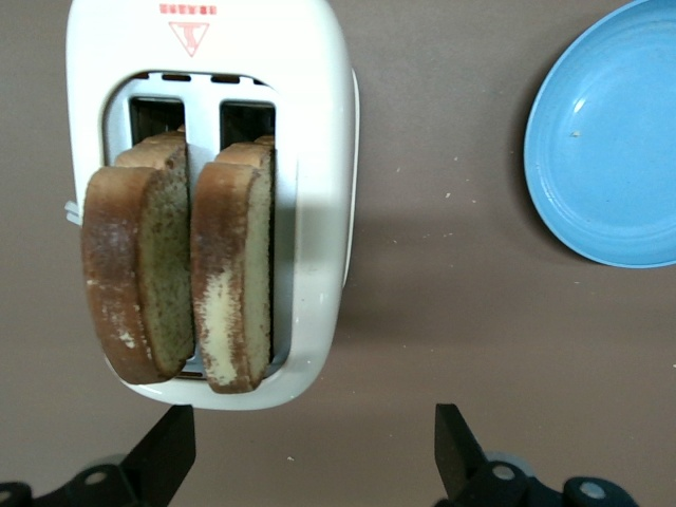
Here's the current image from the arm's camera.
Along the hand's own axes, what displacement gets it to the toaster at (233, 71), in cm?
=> Left 3.6 cm, up 14.1 cm and forward 2.2 cm.
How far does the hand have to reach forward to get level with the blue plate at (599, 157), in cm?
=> 17.1 cm.
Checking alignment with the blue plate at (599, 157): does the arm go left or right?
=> Right.
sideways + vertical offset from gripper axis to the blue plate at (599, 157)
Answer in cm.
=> Right 21.5 cm and up 12.8 cm.
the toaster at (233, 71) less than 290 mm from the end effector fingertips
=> Yes.
